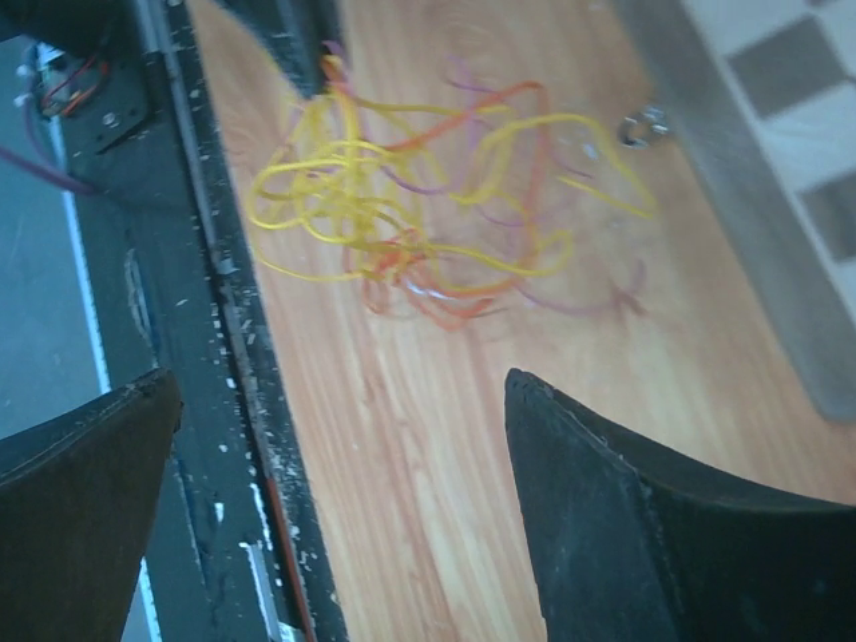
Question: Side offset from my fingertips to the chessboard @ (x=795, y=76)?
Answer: I'd say 17.2 centimetres to the right.

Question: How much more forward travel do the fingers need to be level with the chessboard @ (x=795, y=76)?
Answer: About 12.8 centimetres, forward only.

